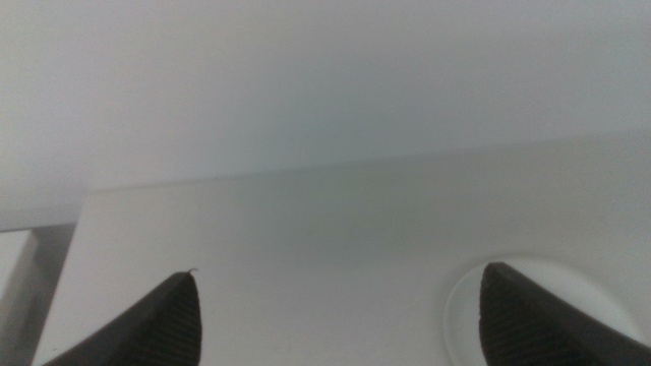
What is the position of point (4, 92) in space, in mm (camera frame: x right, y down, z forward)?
(-359, -103, 507)

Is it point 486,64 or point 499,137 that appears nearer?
point 486,64

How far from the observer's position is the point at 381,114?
1.993 feet

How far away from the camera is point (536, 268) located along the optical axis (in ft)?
1.72

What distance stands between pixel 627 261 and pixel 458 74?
29.6 cm

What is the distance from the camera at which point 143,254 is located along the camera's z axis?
1.815 ft

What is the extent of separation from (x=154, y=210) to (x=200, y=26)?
0.25m

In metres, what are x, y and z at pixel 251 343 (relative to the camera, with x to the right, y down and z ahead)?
(-0.079, 0.158, 0.463)

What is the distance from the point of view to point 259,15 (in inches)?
19.40

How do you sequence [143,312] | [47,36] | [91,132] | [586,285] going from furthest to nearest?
[91,132], [586,285], [47,36], [143,312]

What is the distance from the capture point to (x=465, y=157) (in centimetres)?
67.4

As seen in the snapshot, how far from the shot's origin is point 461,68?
57.8 centimetres

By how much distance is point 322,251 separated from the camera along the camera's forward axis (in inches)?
21.62

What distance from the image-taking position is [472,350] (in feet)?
1.49

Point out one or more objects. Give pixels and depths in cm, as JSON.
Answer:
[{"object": "white bowl", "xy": [467, 306], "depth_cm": 49.0}]

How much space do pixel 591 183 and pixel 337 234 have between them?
1.173 ft

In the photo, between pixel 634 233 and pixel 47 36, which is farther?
pixel 634 233

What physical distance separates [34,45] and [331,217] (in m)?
0.38
